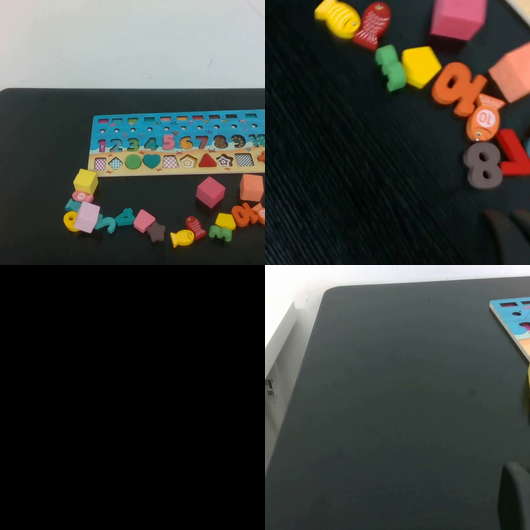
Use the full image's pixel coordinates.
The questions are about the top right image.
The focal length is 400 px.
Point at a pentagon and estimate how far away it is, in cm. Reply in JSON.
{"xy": [421, 66], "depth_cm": 34.4}
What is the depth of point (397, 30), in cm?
36.6
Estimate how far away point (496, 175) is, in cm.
32.4
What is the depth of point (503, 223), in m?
0.102
